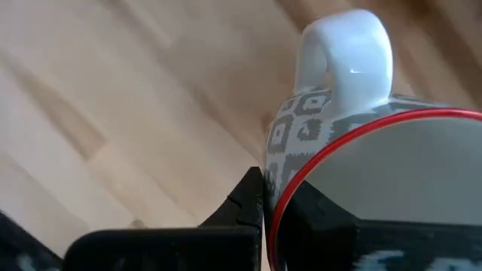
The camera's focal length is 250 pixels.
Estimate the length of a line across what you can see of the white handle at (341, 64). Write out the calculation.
Physical size ~ 3.2 cm
Endpoints: (331, 16), (352, 111)
Apparent size = sqrt((352 - 331)**2 + (111 - 16)**2) = 97 px
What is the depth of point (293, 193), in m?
0.08
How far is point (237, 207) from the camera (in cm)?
6.8
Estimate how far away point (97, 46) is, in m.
0.20
